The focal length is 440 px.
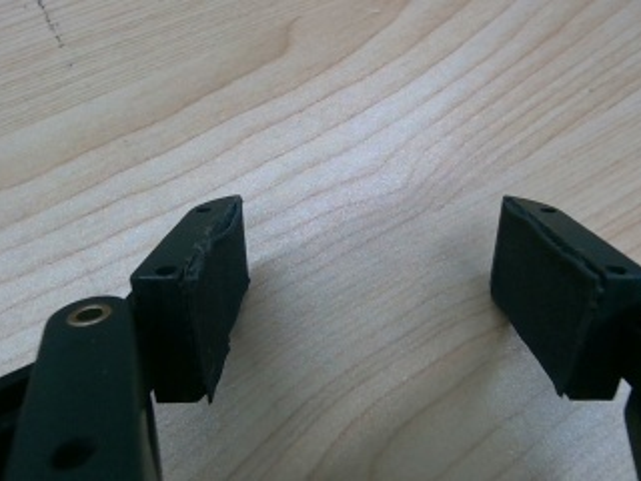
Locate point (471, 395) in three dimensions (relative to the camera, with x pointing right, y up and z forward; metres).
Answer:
(0.033, -0.034, 0.093)

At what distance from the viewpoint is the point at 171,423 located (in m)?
0.093

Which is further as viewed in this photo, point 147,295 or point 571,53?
point 571,53

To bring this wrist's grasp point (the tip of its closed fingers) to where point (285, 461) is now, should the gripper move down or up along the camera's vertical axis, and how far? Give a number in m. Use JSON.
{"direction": "down", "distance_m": 0.039}

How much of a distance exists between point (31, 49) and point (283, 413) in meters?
0.141

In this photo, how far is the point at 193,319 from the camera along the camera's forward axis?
69 millimetres

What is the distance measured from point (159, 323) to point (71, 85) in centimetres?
10.5

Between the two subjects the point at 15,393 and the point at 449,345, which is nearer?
the point at 15,393

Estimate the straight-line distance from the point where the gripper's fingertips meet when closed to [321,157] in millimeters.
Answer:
35

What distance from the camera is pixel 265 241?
11.1 centimetres

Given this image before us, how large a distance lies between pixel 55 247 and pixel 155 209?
0.085 ft

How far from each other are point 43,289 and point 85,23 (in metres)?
0.096

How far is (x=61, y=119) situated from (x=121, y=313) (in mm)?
92

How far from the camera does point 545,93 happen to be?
0.428 feet

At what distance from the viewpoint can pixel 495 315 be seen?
0.330 feet

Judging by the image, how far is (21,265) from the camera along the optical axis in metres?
0.110

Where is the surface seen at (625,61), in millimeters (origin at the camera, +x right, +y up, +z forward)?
(100, 59, 136)

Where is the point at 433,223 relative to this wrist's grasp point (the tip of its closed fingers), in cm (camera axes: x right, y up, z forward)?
(1.4, 1.1, 0.0)

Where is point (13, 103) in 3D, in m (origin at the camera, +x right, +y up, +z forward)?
(-0.092, 0.041, 0.134)

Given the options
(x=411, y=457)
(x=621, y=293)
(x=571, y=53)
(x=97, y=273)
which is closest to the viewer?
(x=621, y=293)

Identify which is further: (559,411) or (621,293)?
(559,411)

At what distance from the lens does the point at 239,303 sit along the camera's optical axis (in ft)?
0.316

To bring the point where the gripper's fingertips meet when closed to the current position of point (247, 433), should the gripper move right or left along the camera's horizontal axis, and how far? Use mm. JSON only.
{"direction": "left", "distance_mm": 31}

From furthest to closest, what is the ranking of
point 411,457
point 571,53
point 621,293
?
point 571,53, point 411,457, point 621,293

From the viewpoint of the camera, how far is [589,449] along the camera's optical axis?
0.087 meters

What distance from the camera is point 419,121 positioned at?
12.7cm
